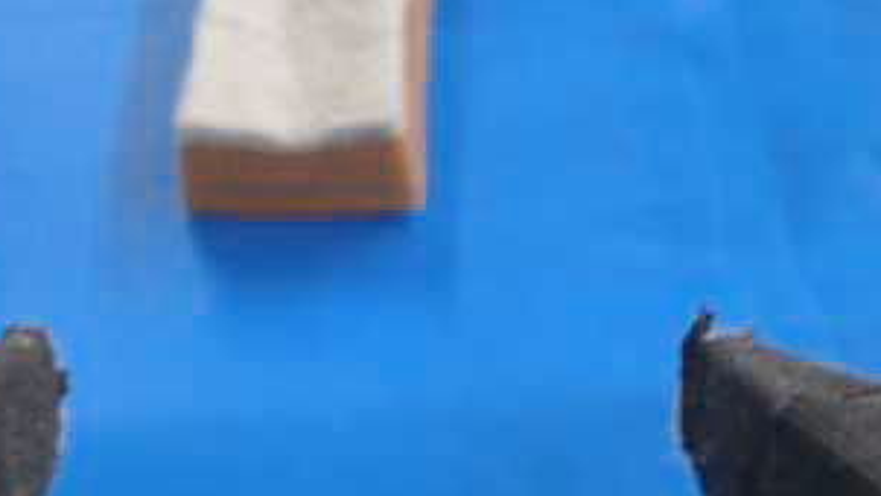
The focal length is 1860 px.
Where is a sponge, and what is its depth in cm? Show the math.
Position in the image: (313, 33)
Endpoints: (194, 28), (430, 39)
Apparent size = √((430 − 194)² + (39 − 28)²) = 236 px
Actual size ≈ 6.1 cm
Depth = focal length × actual size ÷ apparent size = 1860 × 6.1 ÷ 236 = 48.1 cm
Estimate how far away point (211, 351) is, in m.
0.425
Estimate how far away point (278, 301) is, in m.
0.434
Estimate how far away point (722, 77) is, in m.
0.475
